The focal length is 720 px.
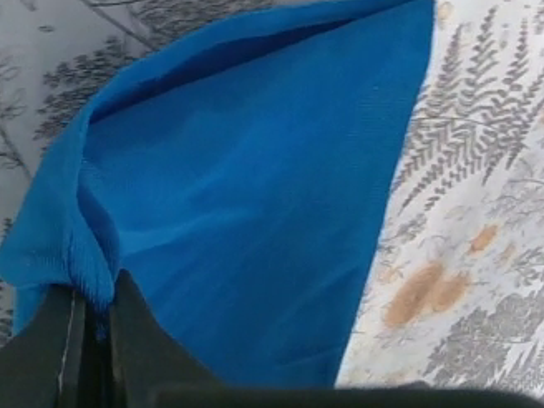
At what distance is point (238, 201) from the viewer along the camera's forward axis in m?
0.25

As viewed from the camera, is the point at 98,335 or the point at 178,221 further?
the point at 178,221

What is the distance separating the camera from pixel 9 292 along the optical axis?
22.1 cm

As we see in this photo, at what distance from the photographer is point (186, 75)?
0.22m

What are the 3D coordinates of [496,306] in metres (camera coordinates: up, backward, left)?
(-0.068, -0.524, -0.145)

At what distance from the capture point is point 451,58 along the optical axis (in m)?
0.32

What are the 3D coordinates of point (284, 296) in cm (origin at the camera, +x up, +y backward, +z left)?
(-3.6, -28.6, -0.3)

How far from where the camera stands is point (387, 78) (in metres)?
0.28

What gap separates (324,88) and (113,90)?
0.09 m

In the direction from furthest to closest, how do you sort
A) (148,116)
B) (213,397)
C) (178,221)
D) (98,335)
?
1. (178,221)
2. (148,116)
3. (98,335)
4. (213,397)

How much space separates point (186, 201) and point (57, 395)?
0.15 metres

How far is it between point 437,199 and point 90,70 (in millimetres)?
229

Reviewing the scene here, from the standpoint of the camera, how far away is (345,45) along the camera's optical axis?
257 millimetres

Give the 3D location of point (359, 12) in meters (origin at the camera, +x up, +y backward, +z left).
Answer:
(0.067, -0.260, -0.029)

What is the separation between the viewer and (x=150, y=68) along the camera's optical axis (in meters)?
0.20

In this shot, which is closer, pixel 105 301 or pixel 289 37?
pixel 105 301

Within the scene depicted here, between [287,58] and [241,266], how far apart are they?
7.7cm

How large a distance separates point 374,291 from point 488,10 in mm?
150

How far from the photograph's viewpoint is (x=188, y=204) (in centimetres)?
23.1

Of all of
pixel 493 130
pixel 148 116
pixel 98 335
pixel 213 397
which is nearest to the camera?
pixel 213 397

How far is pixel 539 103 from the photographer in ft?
1.31

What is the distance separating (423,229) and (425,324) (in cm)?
9.4

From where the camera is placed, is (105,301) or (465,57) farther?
(465,57)
